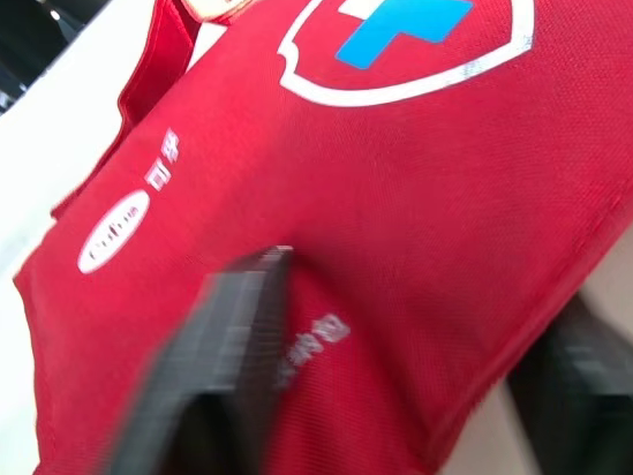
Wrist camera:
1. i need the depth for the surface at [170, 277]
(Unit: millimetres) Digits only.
123
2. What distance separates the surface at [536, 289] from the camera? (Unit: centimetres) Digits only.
6.6
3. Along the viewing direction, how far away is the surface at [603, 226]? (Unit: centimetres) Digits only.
6.5
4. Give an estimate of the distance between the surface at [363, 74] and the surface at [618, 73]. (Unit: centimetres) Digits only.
5.6
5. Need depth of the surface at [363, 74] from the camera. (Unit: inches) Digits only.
4.4
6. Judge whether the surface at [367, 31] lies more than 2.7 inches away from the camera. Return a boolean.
True
